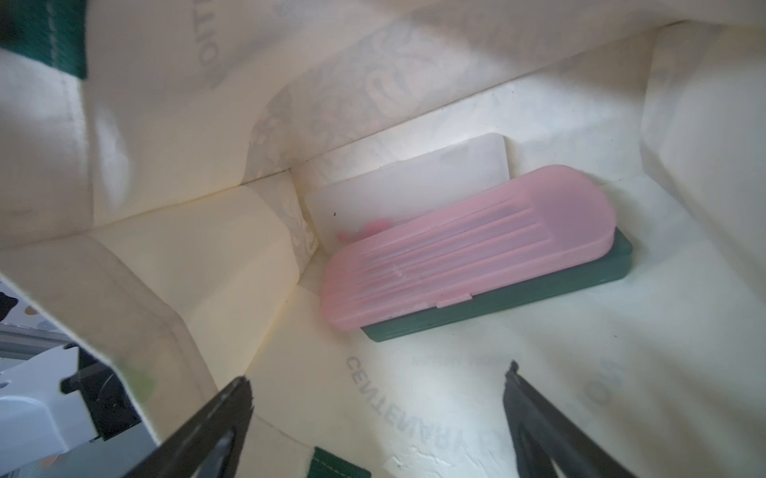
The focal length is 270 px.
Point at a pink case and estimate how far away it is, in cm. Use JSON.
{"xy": [536, 226], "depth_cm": 19.5}
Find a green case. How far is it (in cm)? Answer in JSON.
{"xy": [607, 269], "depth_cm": 17.8}
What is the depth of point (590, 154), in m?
0.218
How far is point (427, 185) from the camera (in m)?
0.260
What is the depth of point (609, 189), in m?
0.202
